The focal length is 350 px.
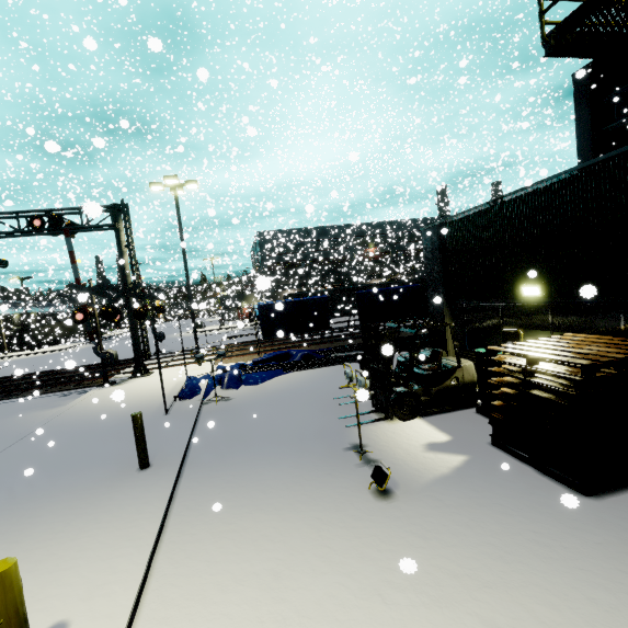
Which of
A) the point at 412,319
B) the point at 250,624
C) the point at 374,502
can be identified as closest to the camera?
the point at 250,624

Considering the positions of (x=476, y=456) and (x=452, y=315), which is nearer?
(x=476, y=456)

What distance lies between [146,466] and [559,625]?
690cm

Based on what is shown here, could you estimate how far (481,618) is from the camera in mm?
3426

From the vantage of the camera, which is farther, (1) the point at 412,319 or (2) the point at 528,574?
(1) the point at 412,319

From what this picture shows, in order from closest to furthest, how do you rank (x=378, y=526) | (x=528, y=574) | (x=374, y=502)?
1. (x=528, y=574)
2. (x=378, y=526)
3. (x=374, y=502)

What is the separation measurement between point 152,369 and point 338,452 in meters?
15.5

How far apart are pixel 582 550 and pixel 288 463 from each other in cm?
465

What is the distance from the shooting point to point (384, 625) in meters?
3.44

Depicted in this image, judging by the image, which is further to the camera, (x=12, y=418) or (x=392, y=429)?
(x=12, y=418)

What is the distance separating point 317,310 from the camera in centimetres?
1971

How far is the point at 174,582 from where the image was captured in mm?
4197

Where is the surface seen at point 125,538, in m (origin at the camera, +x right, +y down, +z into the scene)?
(-2.73, 3.25, 4.90)

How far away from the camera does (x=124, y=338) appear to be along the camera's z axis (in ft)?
181

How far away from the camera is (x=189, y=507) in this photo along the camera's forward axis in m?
5.79

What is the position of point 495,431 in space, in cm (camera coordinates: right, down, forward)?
(346, 225, 680)

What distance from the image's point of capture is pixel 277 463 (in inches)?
278

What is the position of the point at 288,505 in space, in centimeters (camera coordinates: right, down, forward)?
(-41, 309, 557)

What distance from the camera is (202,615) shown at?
3704 millimetres

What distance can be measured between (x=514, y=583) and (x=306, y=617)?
225 centimetres

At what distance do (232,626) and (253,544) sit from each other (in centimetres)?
120

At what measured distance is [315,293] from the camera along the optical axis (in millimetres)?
32910

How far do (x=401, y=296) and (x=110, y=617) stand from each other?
19214mm
